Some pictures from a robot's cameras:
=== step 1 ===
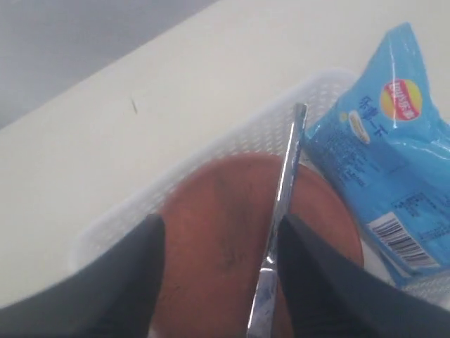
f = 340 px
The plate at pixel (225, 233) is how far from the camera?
23.6 centimetres
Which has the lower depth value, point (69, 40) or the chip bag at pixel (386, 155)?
The chip bag at pixel (386, 155)
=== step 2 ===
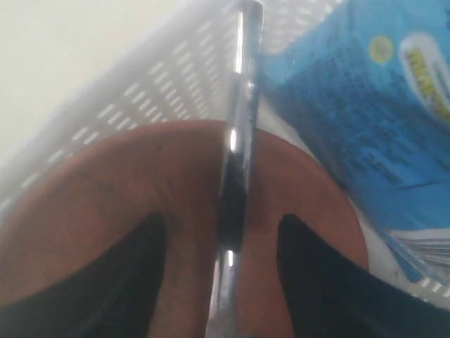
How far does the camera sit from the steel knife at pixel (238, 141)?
12.5 centimetres
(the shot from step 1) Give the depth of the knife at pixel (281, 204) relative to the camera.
24.0 centimetres
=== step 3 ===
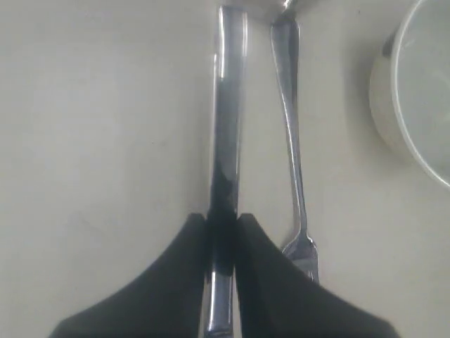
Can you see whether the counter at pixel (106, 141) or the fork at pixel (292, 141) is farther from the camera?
The fork
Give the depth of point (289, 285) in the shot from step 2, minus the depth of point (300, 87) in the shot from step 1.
-13.5 centimetres
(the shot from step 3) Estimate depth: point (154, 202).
19.6 centimetres
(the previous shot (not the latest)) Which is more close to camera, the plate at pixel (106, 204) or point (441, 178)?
Point (441, 178)
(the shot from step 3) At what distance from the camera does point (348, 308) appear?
6.4 centimetres
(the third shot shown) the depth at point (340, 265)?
22.5 centimetres
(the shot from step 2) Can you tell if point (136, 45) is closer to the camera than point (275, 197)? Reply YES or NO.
NO
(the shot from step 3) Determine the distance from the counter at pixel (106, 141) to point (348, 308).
15.8 centimetres
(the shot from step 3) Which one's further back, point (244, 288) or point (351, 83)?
Point (351, 83)
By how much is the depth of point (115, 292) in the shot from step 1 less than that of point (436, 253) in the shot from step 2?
5.0 centimetres
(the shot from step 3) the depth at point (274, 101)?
21.8 centimetres
